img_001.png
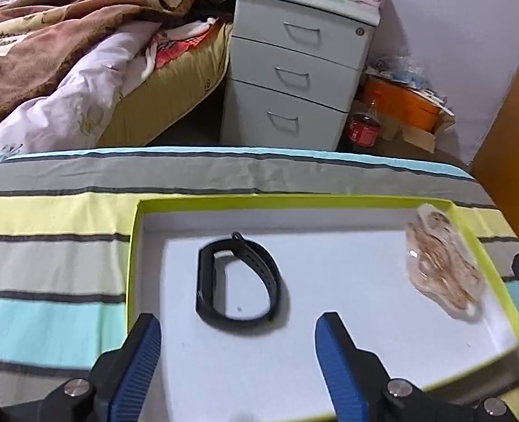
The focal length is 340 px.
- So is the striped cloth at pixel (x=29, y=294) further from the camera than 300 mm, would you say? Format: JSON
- {"estimate": false}
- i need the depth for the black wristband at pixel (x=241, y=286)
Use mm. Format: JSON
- {"estimate_mm": 225}
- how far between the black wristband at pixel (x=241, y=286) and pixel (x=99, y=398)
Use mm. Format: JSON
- {"estimate_mm": 162}
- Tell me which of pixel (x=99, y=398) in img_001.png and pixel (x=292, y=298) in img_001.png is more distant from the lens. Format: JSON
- {"estimate": "pixel (x=292, y=298) in img_001.png"}
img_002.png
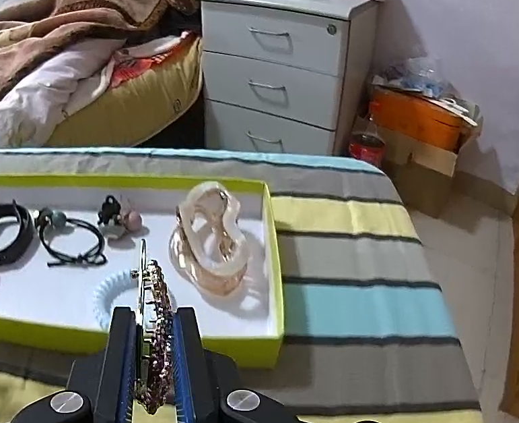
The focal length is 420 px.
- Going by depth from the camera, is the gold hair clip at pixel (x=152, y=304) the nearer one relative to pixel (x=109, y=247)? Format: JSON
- {"estimate": true}
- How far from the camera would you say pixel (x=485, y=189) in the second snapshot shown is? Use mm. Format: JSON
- {"estimate_mm": 1330}
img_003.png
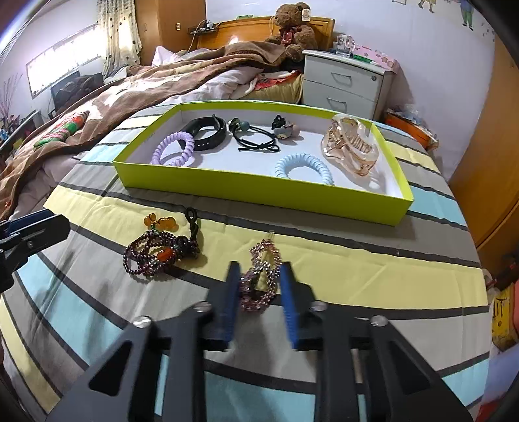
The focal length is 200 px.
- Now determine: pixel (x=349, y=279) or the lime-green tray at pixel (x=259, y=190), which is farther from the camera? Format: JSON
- {"estimate": "lime-green tray at pixel (x=259, y=190)"}
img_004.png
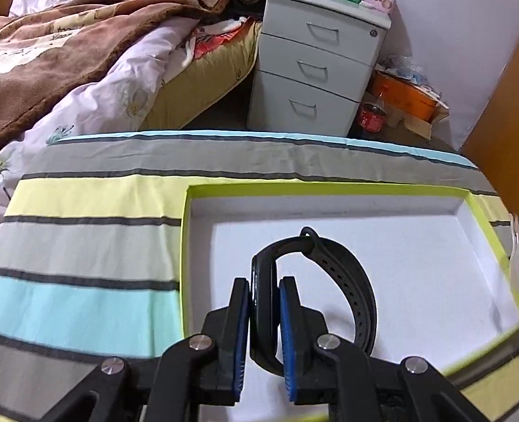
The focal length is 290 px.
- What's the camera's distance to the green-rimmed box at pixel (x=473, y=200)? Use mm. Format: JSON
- {"estimate_mm": 239}
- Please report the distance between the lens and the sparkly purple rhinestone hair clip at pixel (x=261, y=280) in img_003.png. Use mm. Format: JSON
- {"estimate_mm": 122}
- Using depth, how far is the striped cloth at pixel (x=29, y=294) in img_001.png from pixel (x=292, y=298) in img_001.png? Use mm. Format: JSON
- {"estimate_mm": 181}
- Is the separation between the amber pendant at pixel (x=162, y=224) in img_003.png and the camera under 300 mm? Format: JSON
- {"estimate": true}
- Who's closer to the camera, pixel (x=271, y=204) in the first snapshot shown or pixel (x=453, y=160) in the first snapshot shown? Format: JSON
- {"estimate": "pixel (x=271, y=204) in the first snapshot shown"}
